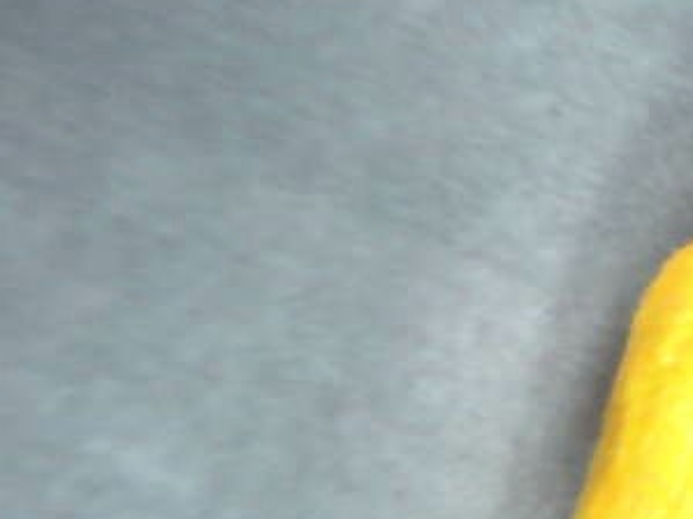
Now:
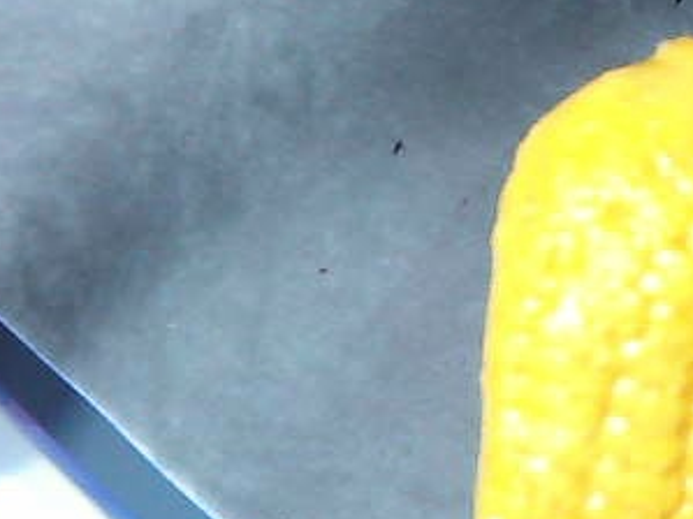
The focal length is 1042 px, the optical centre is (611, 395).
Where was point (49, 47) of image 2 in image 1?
out of view
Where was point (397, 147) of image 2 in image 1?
out of view
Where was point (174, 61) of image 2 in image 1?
out of view
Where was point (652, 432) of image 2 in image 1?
moved
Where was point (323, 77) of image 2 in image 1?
out of view
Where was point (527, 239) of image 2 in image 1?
moved
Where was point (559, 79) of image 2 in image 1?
out of view
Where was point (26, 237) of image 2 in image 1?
out of view
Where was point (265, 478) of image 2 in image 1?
out of view
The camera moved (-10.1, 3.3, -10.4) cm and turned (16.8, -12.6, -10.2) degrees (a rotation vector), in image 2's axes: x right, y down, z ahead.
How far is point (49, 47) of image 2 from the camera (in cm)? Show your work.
Same point in image 1: out of view, so can't triangulate
Depth by eye ≈ 50.0 cm
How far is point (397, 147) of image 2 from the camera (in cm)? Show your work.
Same point in image 1: out of view, so can't triangulate
Depth by eye ≈ 41.3 cm
